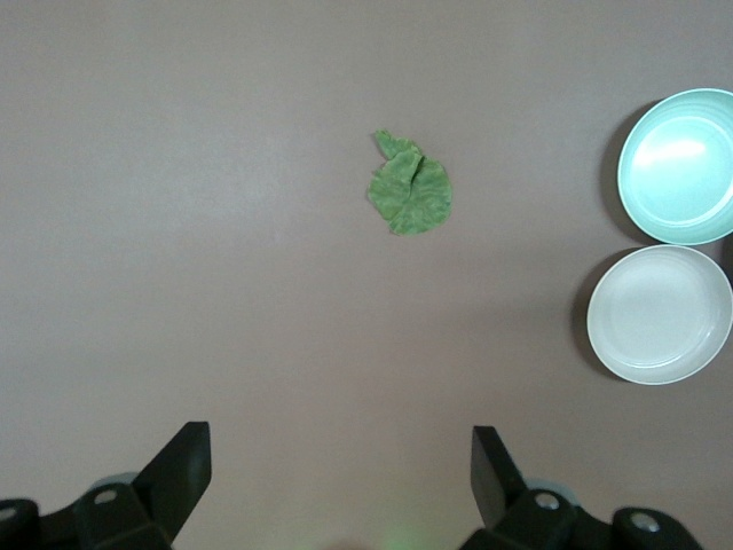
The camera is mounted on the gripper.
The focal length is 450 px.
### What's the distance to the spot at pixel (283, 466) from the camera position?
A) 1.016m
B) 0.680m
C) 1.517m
B

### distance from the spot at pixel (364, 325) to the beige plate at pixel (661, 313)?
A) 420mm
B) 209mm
A

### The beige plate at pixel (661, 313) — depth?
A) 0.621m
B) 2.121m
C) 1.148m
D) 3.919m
A

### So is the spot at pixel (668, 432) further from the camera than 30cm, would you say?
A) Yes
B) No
A

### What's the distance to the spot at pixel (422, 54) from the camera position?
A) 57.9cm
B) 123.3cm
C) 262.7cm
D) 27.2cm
A

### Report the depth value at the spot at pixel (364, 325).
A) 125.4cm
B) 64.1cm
B

